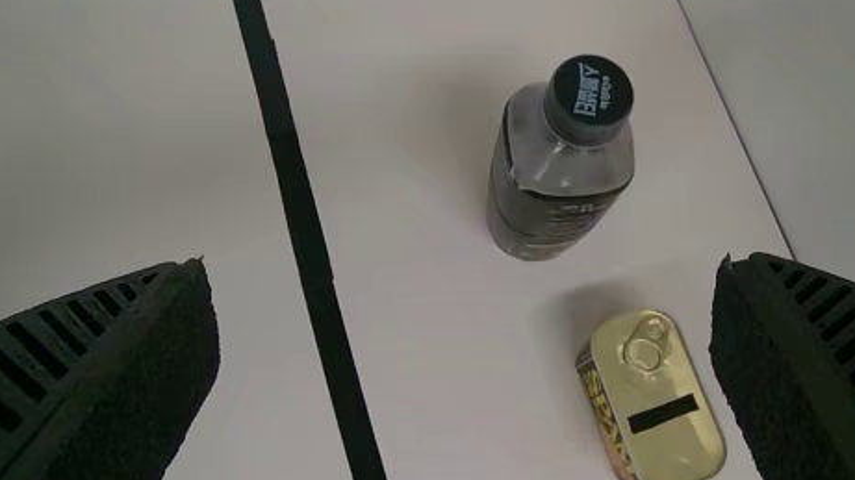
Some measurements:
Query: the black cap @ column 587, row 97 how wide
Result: 1.5 in
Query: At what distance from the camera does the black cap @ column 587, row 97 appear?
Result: 13.0 in
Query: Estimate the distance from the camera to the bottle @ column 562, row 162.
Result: 13.9 in
